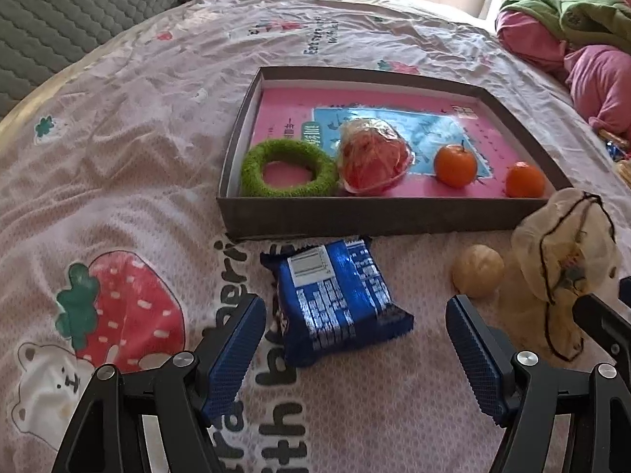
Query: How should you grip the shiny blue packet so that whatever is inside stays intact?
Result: Gently, without squeezing hard
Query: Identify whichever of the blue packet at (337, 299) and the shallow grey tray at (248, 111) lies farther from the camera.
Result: the shallow grey tray
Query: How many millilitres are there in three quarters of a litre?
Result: 750 millilitres
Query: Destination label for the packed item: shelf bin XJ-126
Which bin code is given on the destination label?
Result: The destination label gives the bin code XJ-126.
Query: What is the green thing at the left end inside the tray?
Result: A fuzzy green ring
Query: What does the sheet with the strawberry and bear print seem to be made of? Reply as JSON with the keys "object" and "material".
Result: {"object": "printed sheet", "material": "fabric"}
